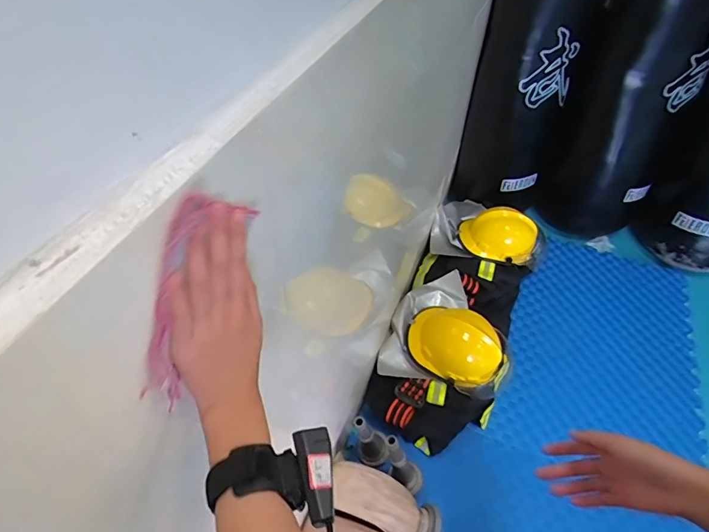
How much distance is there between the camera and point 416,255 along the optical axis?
1.735 meters

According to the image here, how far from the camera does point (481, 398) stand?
138.7 cm

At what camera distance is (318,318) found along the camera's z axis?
1405 mm

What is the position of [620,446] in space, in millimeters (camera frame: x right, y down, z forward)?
(270, 184, 451)

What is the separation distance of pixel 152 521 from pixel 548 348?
131.0 centimetres

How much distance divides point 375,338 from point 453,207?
2.537 feet

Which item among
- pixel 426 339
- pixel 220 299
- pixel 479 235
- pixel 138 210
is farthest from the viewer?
pixel 479 235

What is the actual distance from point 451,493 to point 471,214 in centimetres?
114.7

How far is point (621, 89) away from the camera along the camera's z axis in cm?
157.0

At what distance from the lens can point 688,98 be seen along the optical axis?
154.9 centimetres

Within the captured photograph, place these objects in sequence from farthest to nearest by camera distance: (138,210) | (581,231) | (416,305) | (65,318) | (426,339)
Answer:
(581,231) > (416,305) > (426,339) > (65,318) > (138,210)

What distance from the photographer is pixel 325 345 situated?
4.575 ft

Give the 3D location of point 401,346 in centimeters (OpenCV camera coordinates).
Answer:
(15.4, 26.3, 144.5)

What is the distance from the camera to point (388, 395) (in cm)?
135.8

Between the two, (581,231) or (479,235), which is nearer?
(479,235)

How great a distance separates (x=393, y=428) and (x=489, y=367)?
340mm

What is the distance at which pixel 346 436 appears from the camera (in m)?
1.338

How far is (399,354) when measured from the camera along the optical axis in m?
1.433

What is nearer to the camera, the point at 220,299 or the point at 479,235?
the point at 220,299

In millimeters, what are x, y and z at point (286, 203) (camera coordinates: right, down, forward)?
(-293, -269, 1915)

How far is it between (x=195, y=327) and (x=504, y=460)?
1268 millimetres

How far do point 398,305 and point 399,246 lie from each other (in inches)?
10.58

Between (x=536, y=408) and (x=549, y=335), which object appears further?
(x=549, y=335)
